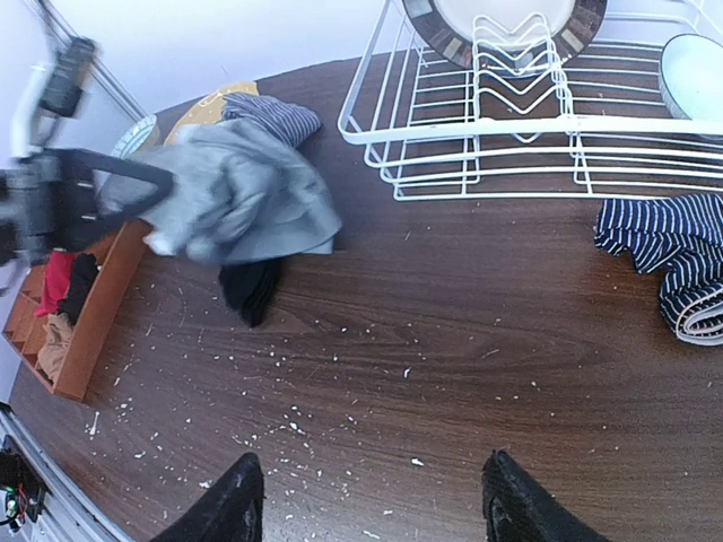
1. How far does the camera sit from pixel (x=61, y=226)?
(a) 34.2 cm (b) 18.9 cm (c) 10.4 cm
(b)
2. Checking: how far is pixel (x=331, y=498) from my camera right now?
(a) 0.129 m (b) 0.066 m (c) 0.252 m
(c)
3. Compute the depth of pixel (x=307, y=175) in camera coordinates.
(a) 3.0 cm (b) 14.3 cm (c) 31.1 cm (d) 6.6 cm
(c)
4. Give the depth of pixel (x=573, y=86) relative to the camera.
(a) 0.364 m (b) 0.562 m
(a)
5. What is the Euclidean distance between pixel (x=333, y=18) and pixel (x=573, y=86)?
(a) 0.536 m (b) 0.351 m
(b)
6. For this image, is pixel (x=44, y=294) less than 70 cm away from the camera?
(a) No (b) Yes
(b)
